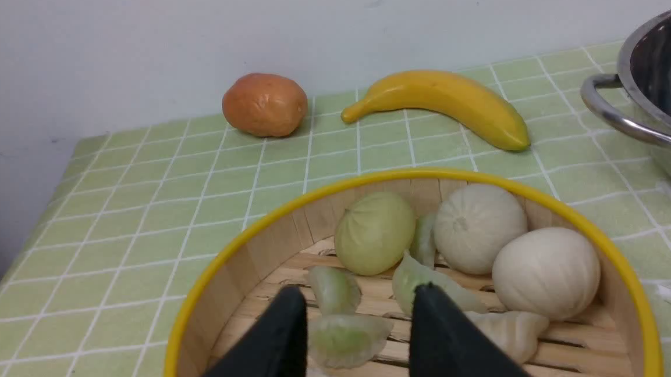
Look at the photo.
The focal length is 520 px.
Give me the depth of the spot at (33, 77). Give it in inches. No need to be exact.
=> I'd estimate 20 in.
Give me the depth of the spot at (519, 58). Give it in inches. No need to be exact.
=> I'd estimate 20 in.
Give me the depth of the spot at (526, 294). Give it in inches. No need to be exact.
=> I'd estimate 9 in.
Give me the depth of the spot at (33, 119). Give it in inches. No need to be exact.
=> I'd estimate 21 in.
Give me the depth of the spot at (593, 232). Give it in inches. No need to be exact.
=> I'd estimate 10 in.
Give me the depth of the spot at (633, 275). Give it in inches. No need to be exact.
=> I'd estimate 9 in.
